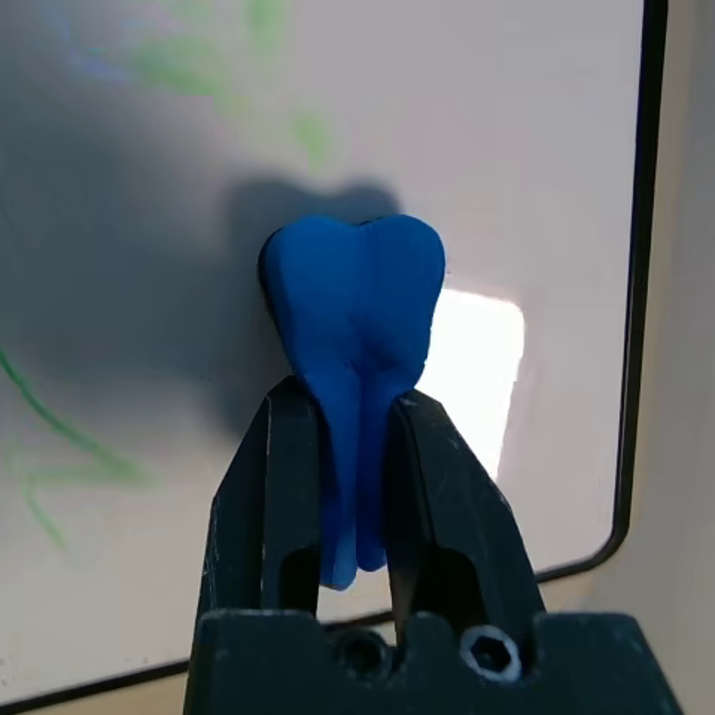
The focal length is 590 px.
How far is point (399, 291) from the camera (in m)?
0.110
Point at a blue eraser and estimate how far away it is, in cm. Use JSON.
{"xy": [353, 298], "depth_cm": 10.9}
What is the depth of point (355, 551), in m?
0.116
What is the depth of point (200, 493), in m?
0.151
